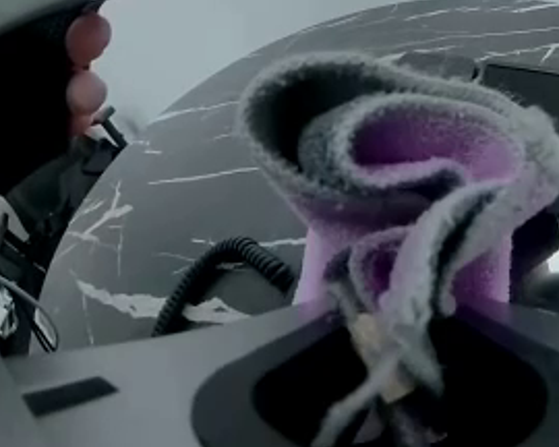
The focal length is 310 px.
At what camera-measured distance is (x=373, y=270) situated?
0.09 meters

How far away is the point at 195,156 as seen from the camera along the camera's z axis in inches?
15.54

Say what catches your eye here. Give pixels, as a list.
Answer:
- purple-grey cloth [402, 160]

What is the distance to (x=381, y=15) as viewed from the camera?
450 mm

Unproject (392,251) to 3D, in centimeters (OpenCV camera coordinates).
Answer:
(3.0, 0.9, 8.4)

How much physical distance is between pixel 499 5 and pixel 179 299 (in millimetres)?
549

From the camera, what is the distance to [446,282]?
78 mm

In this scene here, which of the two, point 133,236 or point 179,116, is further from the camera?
point 179,116

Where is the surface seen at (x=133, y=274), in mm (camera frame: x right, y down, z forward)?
(-137, 50, 312)

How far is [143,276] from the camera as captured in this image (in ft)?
1.00

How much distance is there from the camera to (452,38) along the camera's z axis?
30.8 cm

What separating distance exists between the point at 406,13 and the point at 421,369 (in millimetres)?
544

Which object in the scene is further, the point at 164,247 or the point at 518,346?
the point at 164,247

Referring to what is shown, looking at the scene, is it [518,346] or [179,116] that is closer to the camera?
[518,346]

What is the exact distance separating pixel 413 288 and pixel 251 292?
16.6cm

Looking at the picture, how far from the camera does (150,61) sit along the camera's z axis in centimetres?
99.9

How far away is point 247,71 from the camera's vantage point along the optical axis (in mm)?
518

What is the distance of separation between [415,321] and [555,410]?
0.133 feet
